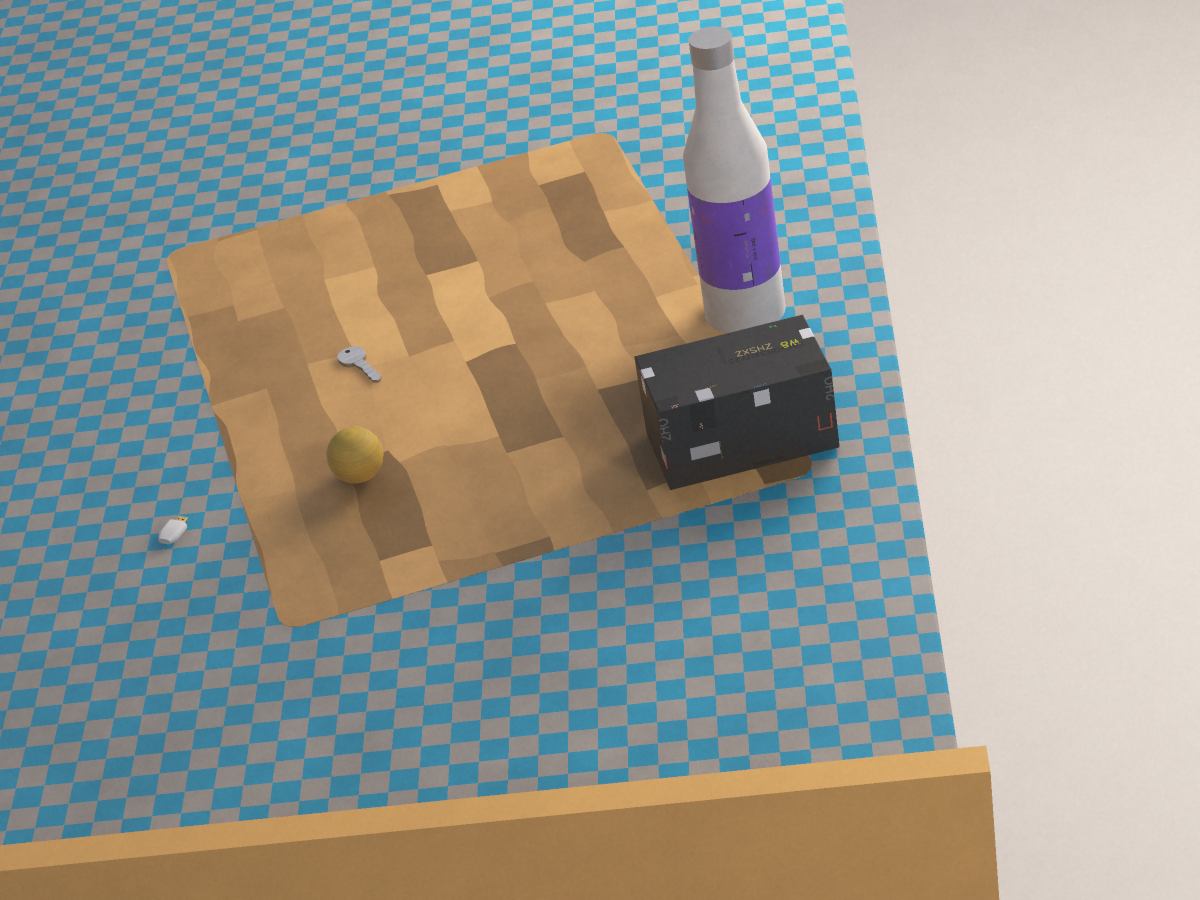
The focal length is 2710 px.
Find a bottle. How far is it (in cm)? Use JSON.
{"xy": [730, 195], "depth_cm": 190.5}
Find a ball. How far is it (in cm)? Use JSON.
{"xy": [354, 455], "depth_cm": 187.6}
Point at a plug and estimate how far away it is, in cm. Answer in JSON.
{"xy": [173, 530], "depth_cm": 187.8}
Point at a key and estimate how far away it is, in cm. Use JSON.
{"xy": [358, 361], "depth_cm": 201.4}
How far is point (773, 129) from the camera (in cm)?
219.5
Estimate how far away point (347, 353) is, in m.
2.023
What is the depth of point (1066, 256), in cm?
318.0
